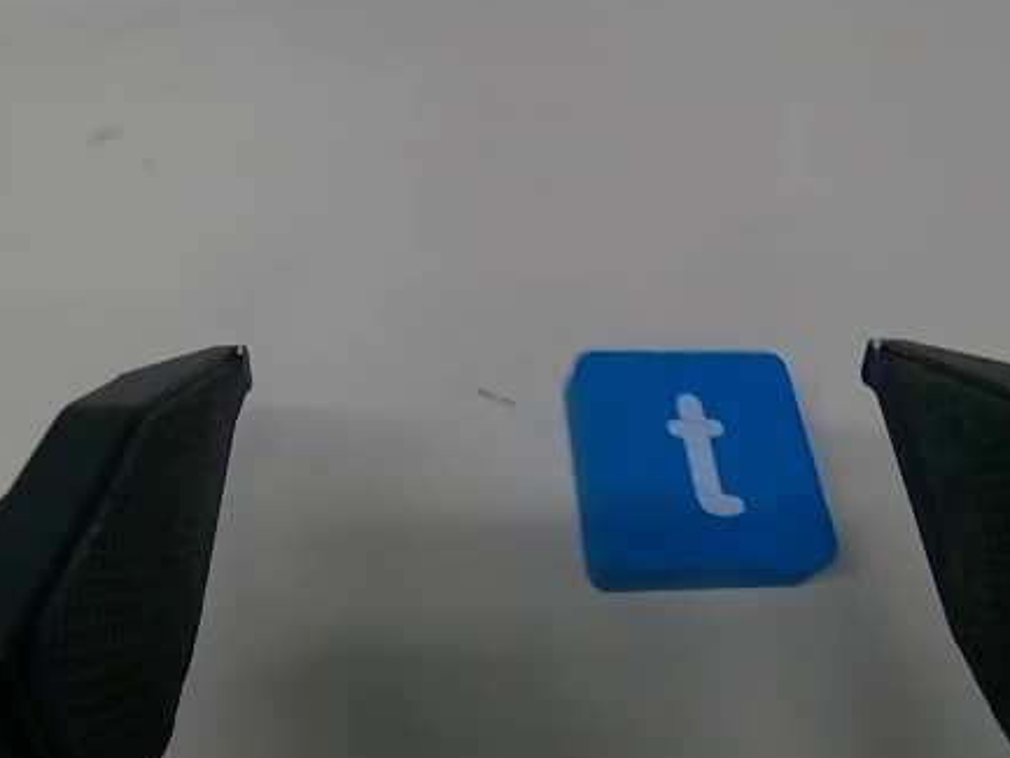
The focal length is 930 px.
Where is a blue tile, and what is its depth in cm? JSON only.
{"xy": [698, 481], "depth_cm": 12.2}
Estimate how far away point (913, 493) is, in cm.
9.4
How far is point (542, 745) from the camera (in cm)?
10.5
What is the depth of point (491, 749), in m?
0.103
